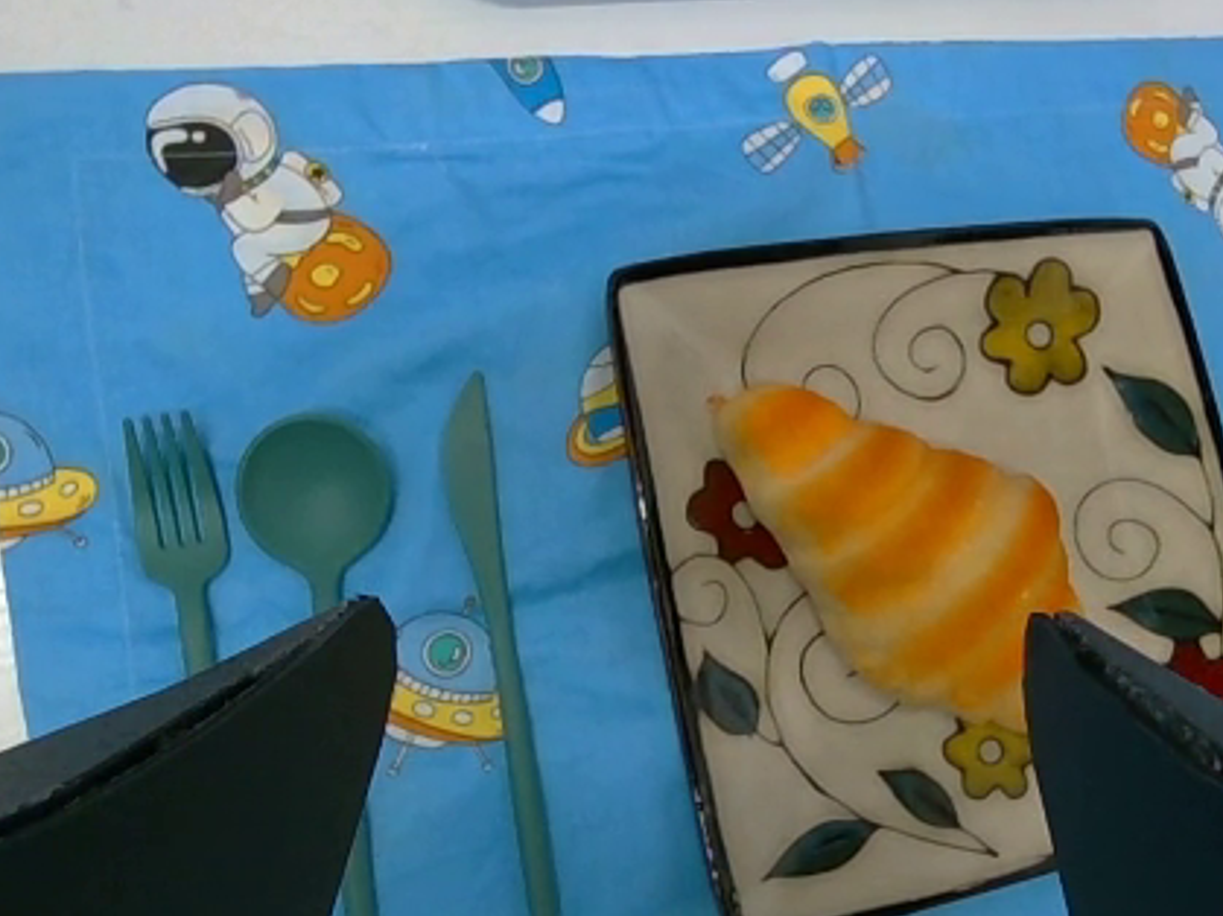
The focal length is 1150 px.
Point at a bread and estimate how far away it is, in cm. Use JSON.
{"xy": [906, 549], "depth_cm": 32.6}
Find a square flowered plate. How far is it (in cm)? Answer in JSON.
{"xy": [696, 339], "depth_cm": 35.8}
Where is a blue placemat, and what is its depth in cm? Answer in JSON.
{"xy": [83, 252], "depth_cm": 32.4}
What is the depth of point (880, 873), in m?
0.348
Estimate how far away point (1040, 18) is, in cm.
43.7
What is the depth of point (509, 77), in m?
0.369
